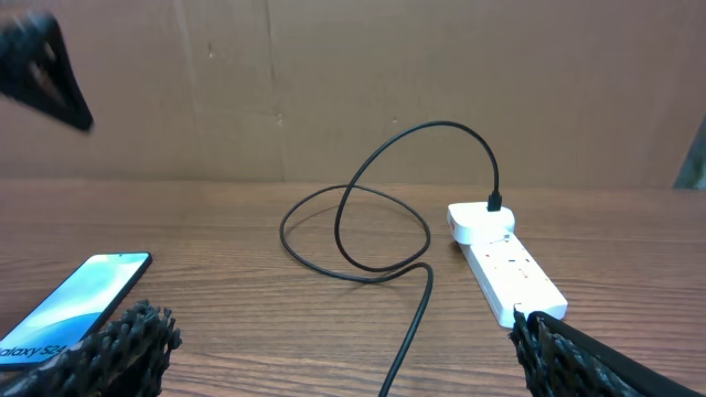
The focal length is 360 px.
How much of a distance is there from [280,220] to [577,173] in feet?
1.60

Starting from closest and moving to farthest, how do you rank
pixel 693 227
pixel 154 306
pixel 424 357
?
pixel 424 357 → pixel 154 306 → pixel 693 227

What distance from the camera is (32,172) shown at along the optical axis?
703 mm

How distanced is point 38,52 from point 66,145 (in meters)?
0.56

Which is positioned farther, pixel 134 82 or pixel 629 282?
pixel 134 82

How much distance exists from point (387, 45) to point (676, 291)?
1.505 ft

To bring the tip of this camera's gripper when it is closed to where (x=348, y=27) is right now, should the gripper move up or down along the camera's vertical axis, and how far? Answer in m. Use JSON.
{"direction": "up", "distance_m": 0.285}

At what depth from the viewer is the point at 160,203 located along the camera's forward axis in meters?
0.58

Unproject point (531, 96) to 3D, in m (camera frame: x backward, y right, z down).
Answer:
(-0.544, 0.277, -0.153)

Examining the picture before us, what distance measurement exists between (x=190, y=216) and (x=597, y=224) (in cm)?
58.1

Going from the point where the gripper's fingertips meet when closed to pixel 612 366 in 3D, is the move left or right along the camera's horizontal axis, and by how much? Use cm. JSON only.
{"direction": "right", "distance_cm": 4.9}

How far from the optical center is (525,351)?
0.09 m

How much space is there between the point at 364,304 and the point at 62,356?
311 millimetres

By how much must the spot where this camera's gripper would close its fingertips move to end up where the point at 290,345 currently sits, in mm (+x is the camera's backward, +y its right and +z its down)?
(-221, -52, 97)

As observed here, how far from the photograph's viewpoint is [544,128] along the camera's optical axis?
56.3 cm

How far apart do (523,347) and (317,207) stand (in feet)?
1.53

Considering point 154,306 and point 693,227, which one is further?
point 693,227

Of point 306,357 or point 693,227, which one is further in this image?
point 693,227

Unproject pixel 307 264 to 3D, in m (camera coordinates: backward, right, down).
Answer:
(-0.419, -0.050, 0.079)

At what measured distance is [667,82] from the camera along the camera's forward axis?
516mm

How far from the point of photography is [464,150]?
0.59m

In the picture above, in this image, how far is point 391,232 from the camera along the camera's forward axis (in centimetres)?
48.2

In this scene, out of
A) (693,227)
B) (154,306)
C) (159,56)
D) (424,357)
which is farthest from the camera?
(159,56)

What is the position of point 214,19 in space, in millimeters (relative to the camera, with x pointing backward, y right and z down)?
(-540, -206, -270)

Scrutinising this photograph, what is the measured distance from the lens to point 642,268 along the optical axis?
0.40 meters

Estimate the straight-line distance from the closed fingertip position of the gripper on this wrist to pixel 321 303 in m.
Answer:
0.28

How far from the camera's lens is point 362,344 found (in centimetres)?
31.5
